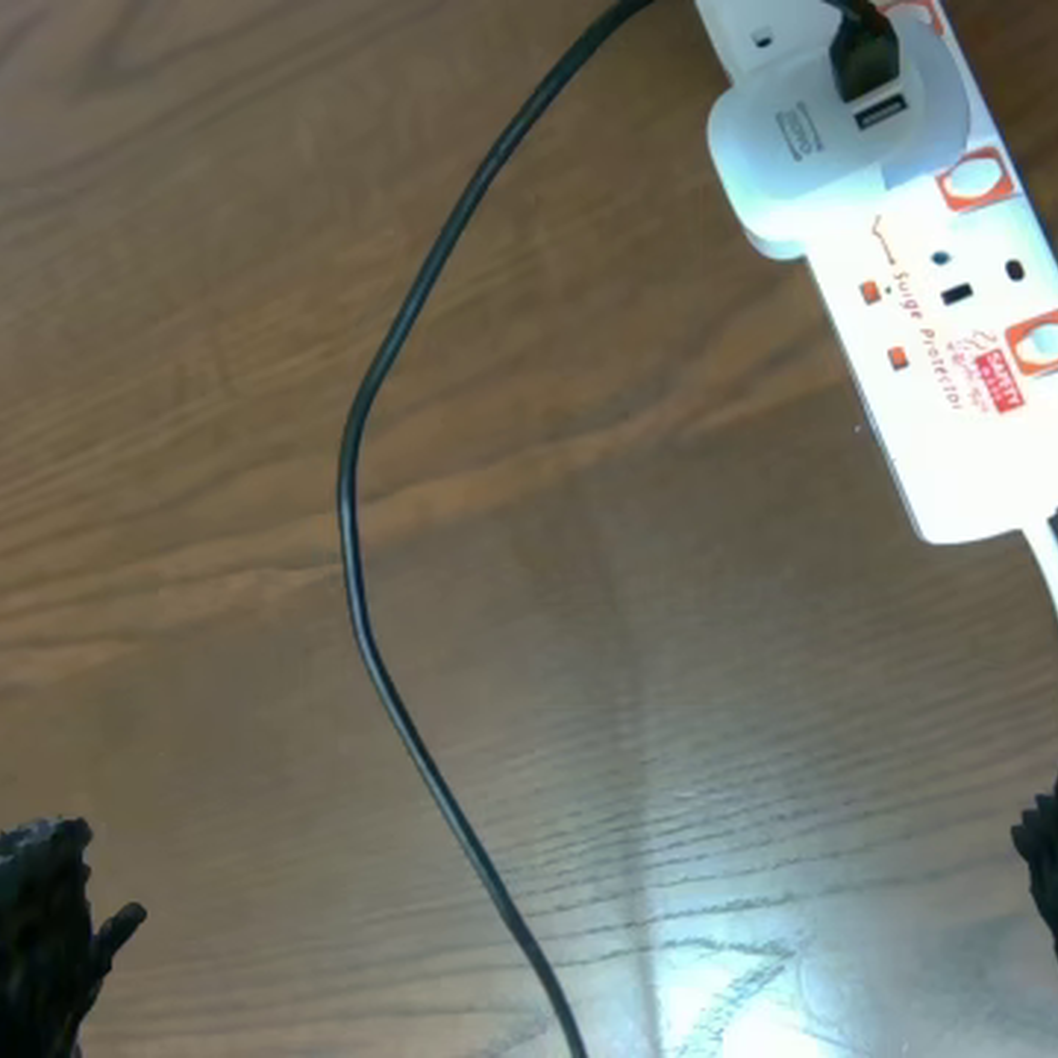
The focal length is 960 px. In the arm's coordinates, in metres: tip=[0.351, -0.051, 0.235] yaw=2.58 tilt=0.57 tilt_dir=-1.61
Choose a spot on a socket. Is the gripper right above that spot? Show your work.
Socket: pixel (924, 263)
Where the gripper would land: (748, 666)
Error right in the image ≈ 0.057 m
Error up in the image ≈ 0.126 m
Image right, in the arm's axes = (cos(yaw), sin(yaw)) = (cos(2.58), sin(2.58)) = (-0.846, 0.533)
Image up, in the arm's axes = (-sin(yaw), cos(yaw)) = (-0.533, -0.846)
Move = error right * image right + error up * image up = 0.057 * (-0.846, 0.533) + 0.126 * (-0.533, -0.846) = (-0.115, -0.076) m
Goal = tip + move = (0.351, -0.051) + (-0.115, -0.076) = (0.236, -0.127) m
Distance to move = sqrt((-0.115)^2 + (-0.076)^2) = 0.138 m
Lined up (within 0.02 m)? 0.138 >= 0.02, so no
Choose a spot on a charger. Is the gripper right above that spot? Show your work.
Charger: pixel (360, 601)
Where the gripper would land: (748, 666)
Error right in the image ≈ -0.146 m
Error up in the image ≈ 0.022 m
Image right, in the arm's axes = (cos(yaw), sin(yaw)) = (cos(2.58), sin(2.58)) = (-0.846, 0.533)
Image up, in the arm's axes = (-sin(yaw), cos(yaw)) = (-0.533, -0.846)
Move = error right * image right + error up * image up = -0.146 * (-0.846, 0.533) + 0.022 * (-0.533, -0.846) = (0.112, -0.096) m
Goal = tip + move = (0.351, -0.051) + (0.112, -0.096) = (0.463, -0.147) m
Distance to move = sqrt(0.112^2 + (-0.096)^2) = 0.148 m
Lined up (within 0.02 m)? 0.148 >= 0.02, so no
